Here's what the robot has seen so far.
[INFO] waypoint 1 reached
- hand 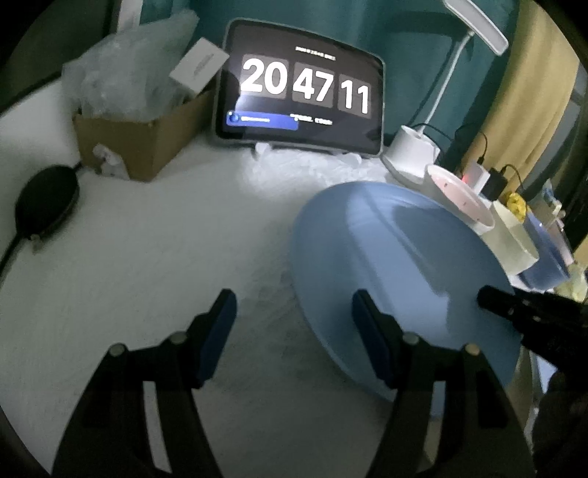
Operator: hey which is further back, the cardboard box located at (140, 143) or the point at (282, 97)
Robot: The point at (282, 97).
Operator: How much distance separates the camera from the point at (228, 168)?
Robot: 8.9 inches.
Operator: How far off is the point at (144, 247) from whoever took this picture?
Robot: 5.6 inches.
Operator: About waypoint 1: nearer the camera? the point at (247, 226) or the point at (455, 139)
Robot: The point at (247, 226).
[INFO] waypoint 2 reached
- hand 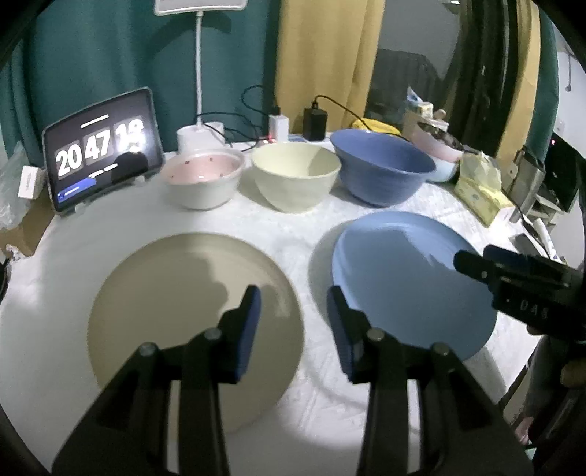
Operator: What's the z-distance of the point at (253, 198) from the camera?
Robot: 12.6 inches.
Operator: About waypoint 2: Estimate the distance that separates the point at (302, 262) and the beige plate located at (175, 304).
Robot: 5.4 inches.
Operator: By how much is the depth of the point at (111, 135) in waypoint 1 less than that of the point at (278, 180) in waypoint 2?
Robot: 4.3 inches.
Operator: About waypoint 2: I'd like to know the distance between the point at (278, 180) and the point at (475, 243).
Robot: 12.6 inches.
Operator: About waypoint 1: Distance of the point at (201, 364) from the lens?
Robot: 2.6 inches.
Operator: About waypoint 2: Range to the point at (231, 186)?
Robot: 11.0 inches.
